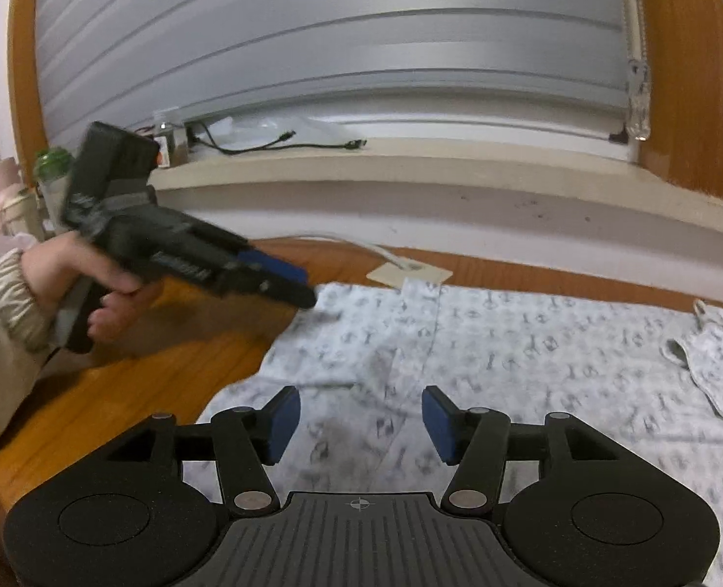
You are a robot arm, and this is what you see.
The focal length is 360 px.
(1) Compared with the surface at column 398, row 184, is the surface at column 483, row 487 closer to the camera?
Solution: yes
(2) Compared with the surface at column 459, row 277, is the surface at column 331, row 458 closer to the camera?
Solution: yes
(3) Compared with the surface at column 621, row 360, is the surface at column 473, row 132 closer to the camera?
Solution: no
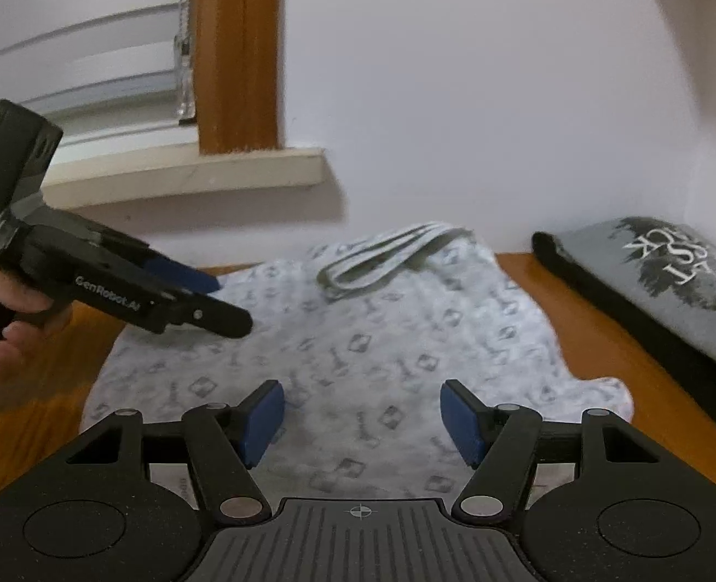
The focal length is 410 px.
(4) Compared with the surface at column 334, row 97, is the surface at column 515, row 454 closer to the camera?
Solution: yes
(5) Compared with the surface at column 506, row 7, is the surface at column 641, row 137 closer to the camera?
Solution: no
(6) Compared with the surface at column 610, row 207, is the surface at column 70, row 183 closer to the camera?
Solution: yes
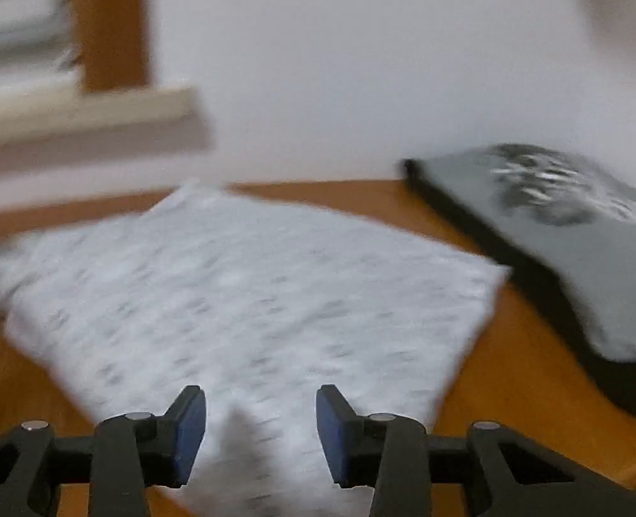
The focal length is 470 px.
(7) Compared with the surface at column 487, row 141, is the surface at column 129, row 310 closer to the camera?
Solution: yes
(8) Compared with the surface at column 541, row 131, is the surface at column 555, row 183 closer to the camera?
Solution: yes
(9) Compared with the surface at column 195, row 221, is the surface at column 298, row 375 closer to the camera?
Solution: yes
